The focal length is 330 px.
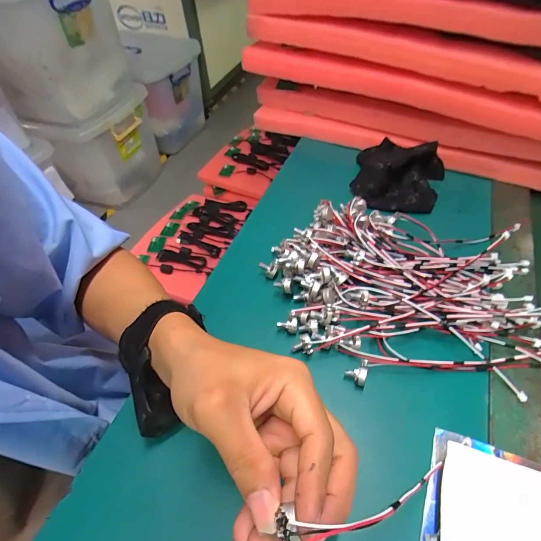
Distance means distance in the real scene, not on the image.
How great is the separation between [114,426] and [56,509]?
75mm

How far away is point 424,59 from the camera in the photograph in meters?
0.44

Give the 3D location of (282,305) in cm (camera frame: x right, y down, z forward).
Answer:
(1.5, 4.0, 36.1)

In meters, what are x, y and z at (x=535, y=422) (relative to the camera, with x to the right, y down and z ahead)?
(0.225, 0.129, 0.255)

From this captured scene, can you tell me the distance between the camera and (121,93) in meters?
1.45

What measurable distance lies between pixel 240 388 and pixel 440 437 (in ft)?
0.64

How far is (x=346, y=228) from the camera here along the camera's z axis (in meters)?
0.40

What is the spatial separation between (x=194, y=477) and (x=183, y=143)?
1.84 metres

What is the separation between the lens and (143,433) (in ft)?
0.84

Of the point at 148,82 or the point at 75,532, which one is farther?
the point at 148,82

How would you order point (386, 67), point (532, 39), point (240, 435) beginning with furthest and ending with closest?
point (386, 67) → point (532, 39) → point (240, 435)

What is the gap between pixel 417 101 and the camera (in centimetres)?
46.7

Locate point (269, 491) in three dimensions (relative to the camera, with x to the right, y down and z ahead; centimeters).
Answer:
(0.0, 10.1, 14.1)

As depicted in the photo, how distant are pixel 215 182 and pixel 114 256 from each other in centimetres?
94.6

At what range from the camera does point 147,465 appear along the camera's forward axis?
31.4 cm

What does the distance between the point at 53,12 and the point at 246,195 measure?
788 mm

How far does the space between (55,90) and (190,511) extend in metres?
1.40

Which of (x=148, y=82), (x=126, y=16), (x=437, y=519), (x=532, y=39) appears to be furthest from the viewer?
(x=126, y=16)

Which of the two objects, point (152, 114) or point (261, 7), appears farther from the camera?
point (152, 114)

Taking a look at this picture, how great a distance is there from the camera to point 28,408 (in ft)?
0.70

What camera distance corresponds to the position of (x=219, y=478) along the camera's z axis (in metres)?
0.32

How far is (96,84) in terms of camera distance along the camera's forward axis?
53.31 inches

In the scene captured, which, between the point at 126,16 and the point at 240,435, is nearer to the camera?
the point at 240,435
